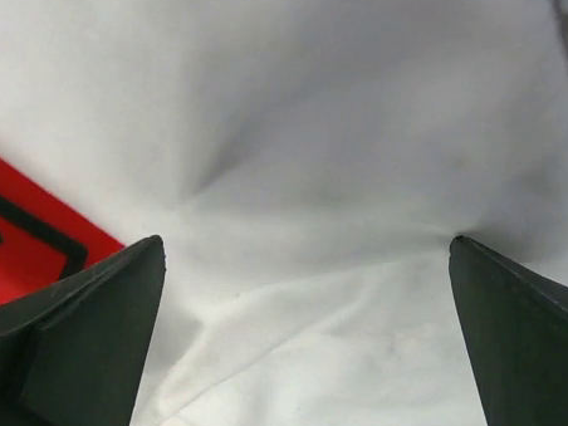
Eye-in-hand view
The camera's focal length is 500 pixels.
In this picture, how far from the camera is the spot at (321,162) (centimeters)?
The camera is 14 centimeters from the spot at (321,162).
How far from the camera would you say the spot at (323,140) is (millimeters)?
The spot at (323,140) sits about 137 millimeters away.
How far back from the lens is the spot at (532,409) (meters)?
Close to 0.09 meters.
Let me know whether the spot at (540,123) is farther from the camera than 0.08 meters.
Yes.
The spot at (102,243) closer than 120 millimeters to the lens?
No.
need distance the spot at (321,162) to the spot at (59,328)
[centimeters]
The distance is about 8 centimeters.
